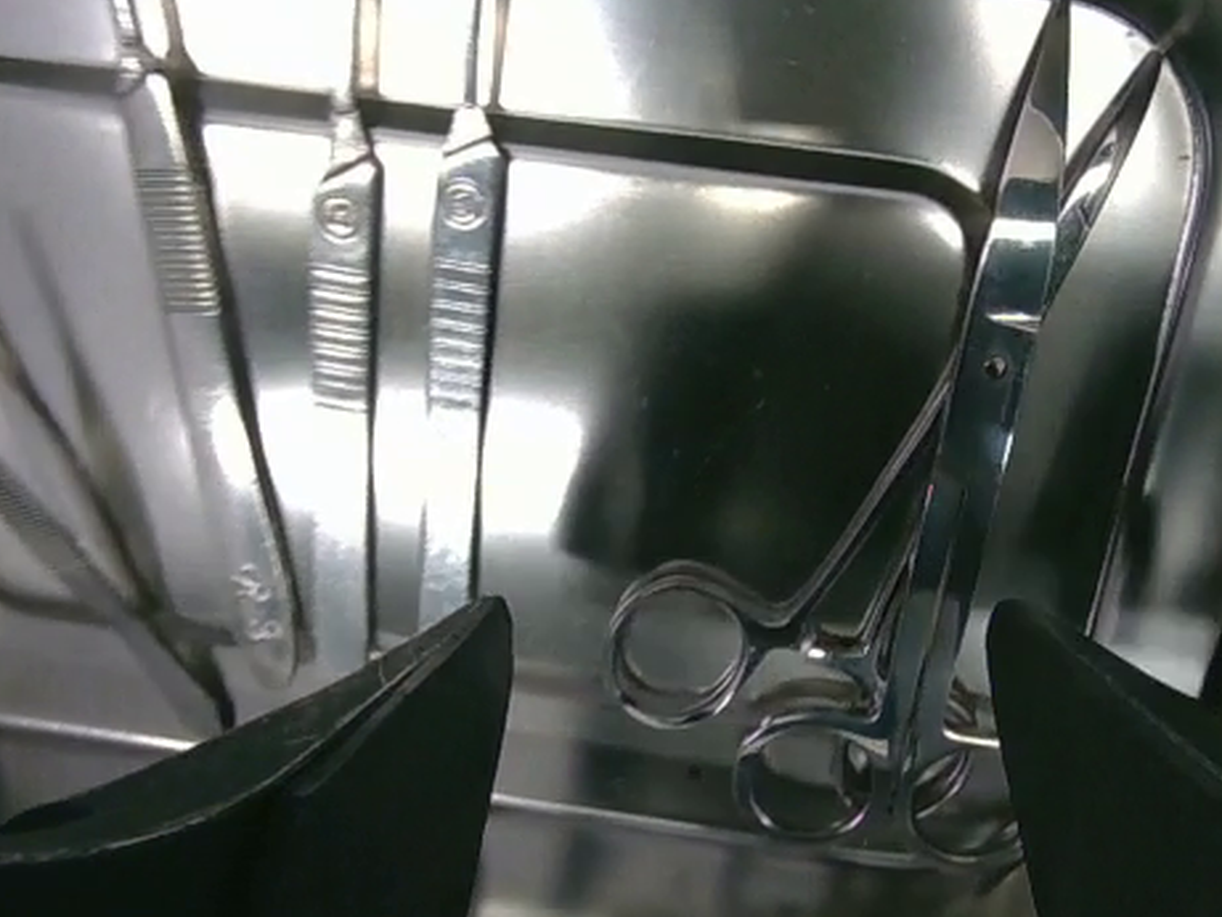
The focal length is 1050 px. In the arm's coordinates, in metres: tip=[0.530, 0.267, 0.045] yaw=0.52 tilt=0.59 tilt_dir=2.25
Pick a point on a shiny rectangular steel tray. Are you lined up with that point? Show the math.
Shiny rectangular steel tray: pixel (770, 46)
Going straight down, the gripper lands at: (763, 574)
Error right in the image: about 0.000 m
Error up in the image: about 0.079 m
Image right, in the arm's axes = (cos(yaw), sin(yaw)) = (cos(0.52), sin(0.52)) = (0.868, 0.497)
Image up, in the arm's axes = (-sin(yaw), cos(yaw)) = (-0.497, 0.868)
Move = error right * image right + error up * image up = 0.000 * (0.868, 0.497) + 0.079 * (-0.497, 0.868) = (-0.039, 0.069) m
Target = tip + move = (0.530, 0.267) + (-0.039, 0.069) = (0.491, 0.336) m
Length of the move = sqrt((-0.039)^2 + 0.069^2) = 0.079 m
Lined up (within 0.02 m)? 0.079 >= 0.02, so no
